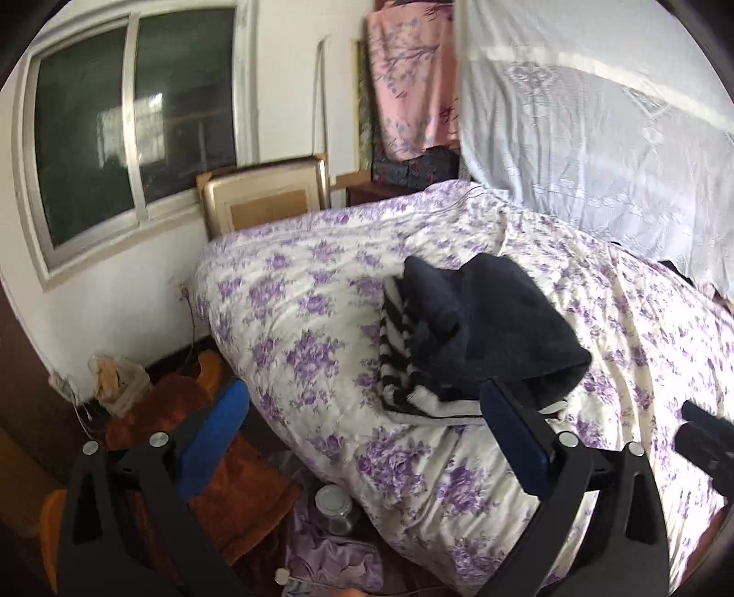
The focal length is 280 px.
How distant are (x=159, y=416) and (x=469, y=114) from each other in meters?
1.278

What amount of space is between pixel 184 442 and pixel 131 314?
142.6cm

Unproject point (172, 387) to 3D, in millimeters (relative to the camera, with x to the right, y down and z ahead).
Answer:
(-314, 140, 369)

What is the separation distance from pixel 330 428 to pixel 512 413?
23.1cm

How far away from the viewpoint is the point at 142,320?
1070 mm

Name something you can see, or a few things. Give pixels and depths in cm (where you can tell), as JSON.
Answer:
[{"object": "framed panel", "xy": [266, 198], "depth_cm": 122.4}, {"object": "folded dark navy garment", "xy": [496, 331]}, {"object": "window", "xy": [133, 133]}, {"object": "jar", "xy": [333, 503]}, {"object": "folded black-and-white striped garment", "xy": [404, 368], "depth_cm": 24.6}]

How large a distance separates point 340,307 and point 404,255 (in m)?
0.196

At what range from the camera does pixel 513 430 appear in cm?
8.1

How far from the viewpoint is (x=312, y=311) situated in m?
0.386

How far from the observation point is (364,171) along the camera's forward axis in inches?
58.86

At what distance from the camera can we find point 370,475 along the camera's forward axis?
0.770 ft

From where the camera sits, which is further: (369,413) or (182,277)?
(182,277)

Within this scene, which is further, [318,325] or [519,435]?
[318,325]

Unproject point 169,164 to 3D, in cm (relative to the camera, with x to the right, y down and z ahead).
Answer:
(-94.1, -66.1, 100.4)

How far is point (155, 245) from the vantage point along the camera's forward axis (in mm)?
1012

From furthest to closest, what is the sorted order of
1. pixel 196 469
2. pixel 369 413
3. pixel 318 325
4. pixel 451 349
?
pixel 318 325
pixel 369 413
pixel 451 349
pixel 196 469

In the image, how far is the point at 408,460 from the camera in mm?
227

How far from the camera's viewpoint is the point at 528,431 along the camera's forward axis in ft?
0.240
